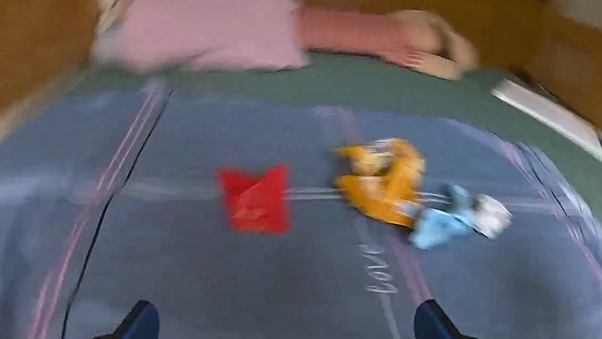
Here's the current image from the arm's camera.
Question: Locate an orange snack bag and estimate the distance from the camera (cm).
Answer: (382, 185), 34 centimetres

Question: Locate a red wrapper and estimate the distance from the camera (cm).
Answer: (256, 206), 32 centimetres

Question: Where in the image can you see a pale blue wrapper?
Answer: (441, 224)

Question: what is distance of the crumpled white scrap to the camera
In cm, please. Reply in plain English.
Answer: The crumpled white scrap sits 35 centimetres from the camera.

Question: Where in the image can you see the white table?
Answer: I can't tell, because I don't see any white table.

